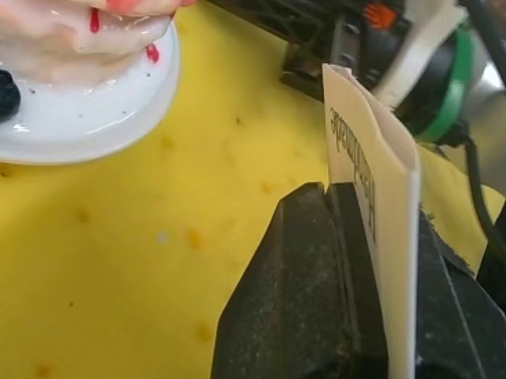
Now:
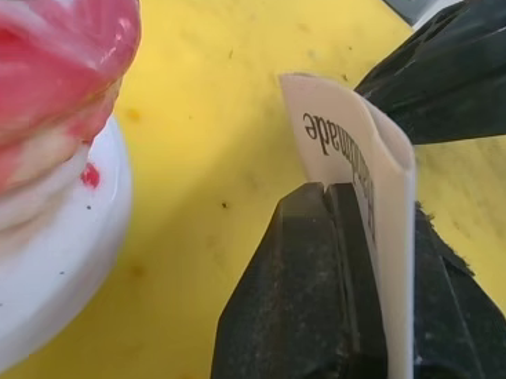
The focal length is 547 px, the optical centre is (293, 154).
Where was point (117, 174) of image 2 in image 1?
[170, 61]
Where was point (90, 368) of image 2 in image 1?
[125, 195]
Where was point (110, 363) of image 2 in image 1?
[140, 198]
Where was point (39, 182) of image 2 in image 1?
[139, 27]
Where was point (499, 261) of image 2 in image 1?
hidden
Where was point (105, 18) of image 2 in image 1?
out of view
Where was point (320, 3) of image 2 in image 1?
out of view
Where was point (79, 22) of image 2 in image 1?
out of view
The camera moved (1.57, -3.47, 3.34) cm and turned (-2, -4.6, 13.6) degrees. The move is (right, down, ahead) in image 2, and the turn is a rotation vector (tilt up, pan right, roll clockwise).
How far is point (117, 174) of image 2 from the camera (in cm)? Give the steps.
In image 1: (170, 61)
Lens distortion: small
Corrected for the turn = (170, 61) rotated by (2, 4.6, -13.6) degrees = (194, 69)
Parallax in y = 69 - 174 = -105 px
Pixels from centre = 69 - 154 = -85 px
Depth = (focal length · move down - pixels from centre · move ahead) / parallax = (547 · (-3.47) - (-85) · 3.34) / (-105) = (-1898.09 - (-283.9)) / (-105) = -1614.19 / (-105) = 15.4 cm
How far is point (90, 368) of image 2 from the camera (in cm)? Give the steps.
In image 1: (125, 195)
Lens distortion: small
Corrected for the turn = (125, 195) rotated by (2, 4.6, -13.6) degrees = (184, 208)
Parallax in y = 208 - 368 = -160 px
Pixels from centre = 208 - 154 = 54 px
Depth = (focal length · move down - pixels from centre · move ahead) / parallax = (547 · (-3.47) - 54 · 3.34) / (-160) = (-1898.09 - 180.36) / (-160) = -2078.45 / (-160) = 13.0 cm
